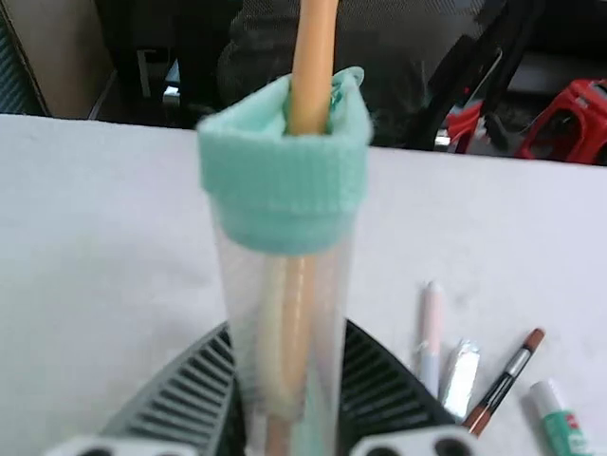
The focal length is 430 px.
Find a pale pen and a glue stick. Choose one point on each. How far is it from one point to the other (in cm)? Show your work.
Pale pen: at (432, 324), depth ≈ 32.1 cm
Glue stick: at (560, 418), depth ≈ 27.1 cm
Offset across the image ≈ 8.2 cm
Depth offset = 32.1 − 27.1 = 5.0 cm
Straight-line distance = √(offset across the image² + depth offset²) = √(8.2² + 5.0²) = 9.6 cm
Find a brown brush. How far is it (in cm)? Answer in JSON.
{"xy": [507, 375], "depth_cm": 29.4}
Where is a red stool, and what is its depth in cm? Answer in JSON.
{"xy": [569, 118], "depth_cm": 126.7}
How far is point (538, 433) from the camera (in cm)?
27.7
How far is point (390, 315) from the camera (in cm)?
32.4
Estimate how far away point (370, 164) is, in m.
0.446
